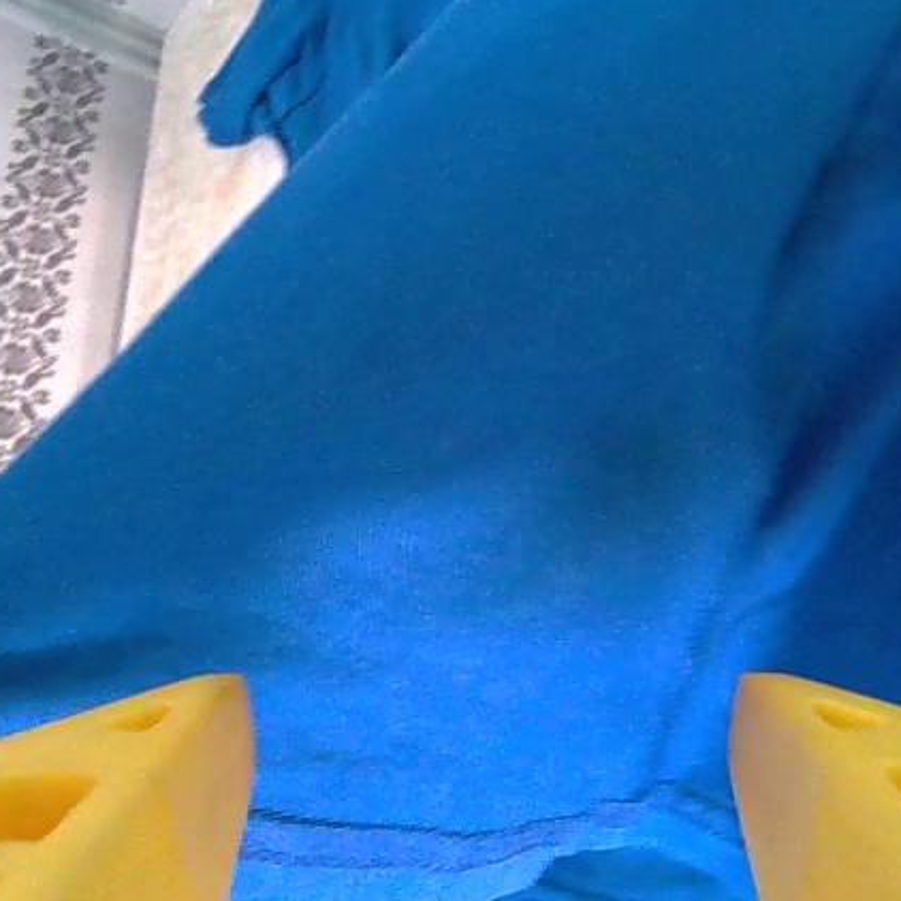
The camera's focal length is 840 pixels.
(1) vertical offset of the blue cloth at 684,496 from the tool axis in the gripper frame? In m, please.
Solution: down 0.035
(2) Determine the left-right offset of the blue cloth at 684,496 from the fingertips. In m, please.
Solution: right 0.047
